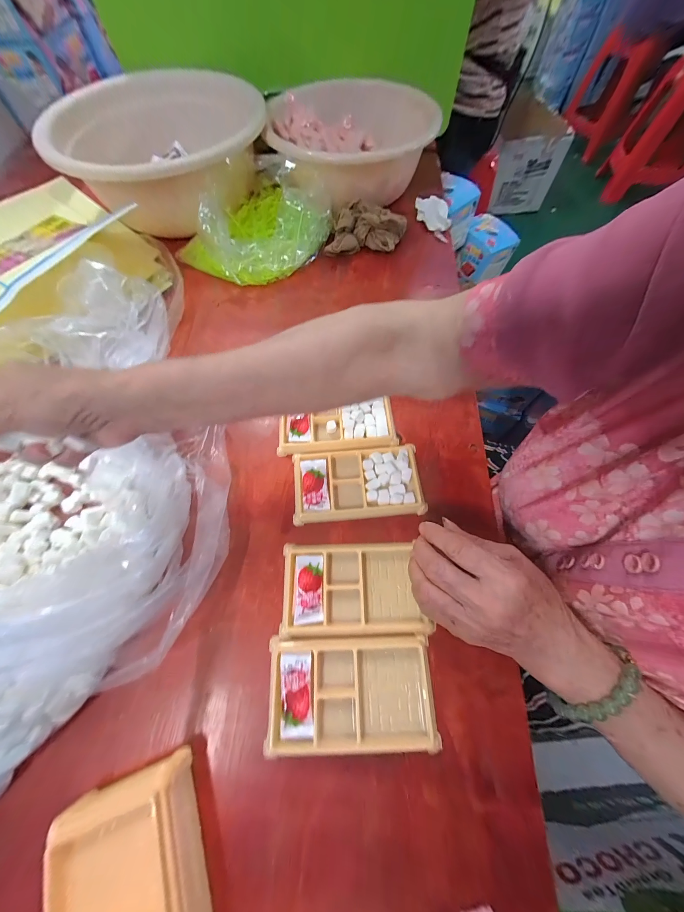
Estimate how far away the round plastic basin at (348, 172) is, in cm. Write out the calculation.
Opposite edges: (263, 132), (440, 132)
Real size ≈ 31.0 cm
Size in pixels = 440 - 263 = 177 px
Focal length ≈ 290 px
Depth = focal length · real size / size in pixels = 290 · 31.0 / 177 = 50.8 cm
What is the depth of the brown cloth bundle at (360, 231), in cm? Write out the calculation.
Opposite edges: (333, 228), (407, 225)
Real size ≈ 11.9 cm
Size in pixels = √((407 - 333)² + (228 - 225)²) = 74 px
Depth = focal length · real size / size in pixels = 290 · 11.9 / 74 = 46.6 cm
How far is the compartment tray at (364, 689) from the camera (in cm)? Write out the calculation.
Opposite edges: (269, 697), (433, 697)
Real size ≈ 13.5 cm
Size in pixels = 433 - 269 = 164 px
Depth = focal length · real size / size in pixels = 290 · 13.5 / 164 = 23.9 cm
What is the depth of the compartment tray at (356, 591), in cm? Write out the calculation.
Opposite edges: (280, 628), (434, 626)
Real size ≈ 14.6 cm
Size in pixels = √((434 - 280)² + (628 - 626)²) = 154 px
Depth = focal length · real size / size in pixels = 290 · 14.6 / 154 = 27.5 cm
